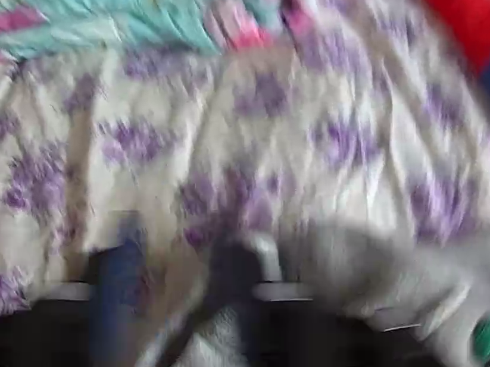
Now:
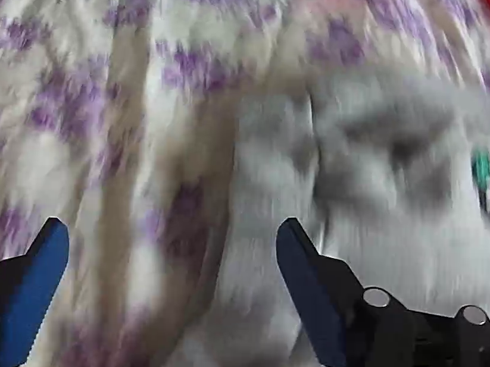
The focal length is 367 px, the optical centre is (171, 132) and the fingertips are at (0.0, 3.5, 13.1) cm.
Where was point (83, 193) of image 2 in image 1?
[50, 258]
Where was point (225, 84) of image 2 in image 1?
[159, 152]
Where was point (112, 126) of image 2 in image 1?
[69, 200]
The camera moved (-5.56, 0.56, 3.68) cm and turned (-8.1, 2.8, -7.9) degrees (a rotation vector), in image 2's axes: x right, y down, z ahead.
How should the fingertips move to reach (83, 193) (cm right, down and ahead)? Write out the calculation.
Match in image 1: (50, 258)
Lens distortion: too large to triangulate
Estimated depth: about 20.2 cm
Right of the camera: about -5.0 cm
Down from the camera: about 3.4 cm
Offset = (right, down, depth) - fingertips = (-5.0, 3.4, 20.2) - (0.0, 3.5, 13.1) = (-5.0, -0.1, 7.1) cm
Would the fingertips close on that exact spot? no
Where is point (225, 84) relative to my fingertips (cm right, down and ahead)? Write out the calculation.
Match in image 1: (159, 152)
Lens distortion: small
With the camera's turn undone = (159, 152) rotated by (8.1, -2.8, 7.9) degrees = (142, 97)
Parallax in x = 142 - 225 = -83 px
Pixels from centre = 142 - 171 = -29 px
Depth = (focal length * move right - pixels from centre * move ahead) / parallax = (367 * (-5.56) - (-29) * 3.68) / (-83) = (-2040.52 - (-106.72)) / (-83) = -1933.8 / (-83) = 23.3 cm
Right of the camera = (x - centre x) * depth / focal length = (225 - 171) * 23.3 / 367 = 3.4 cm
Down from the camera = (y - centre y) * depth / focal length = (84 - 132) * 23.3 / 367 = -3.0 cm
Offset = (right, down, depth) - fingertips = (3.4, -3.0, 23.3) - (0.0, 3.5, 13.1) = (3.4, -6.5, 10.2) cm
Would the fingertips close on that exact spot? no
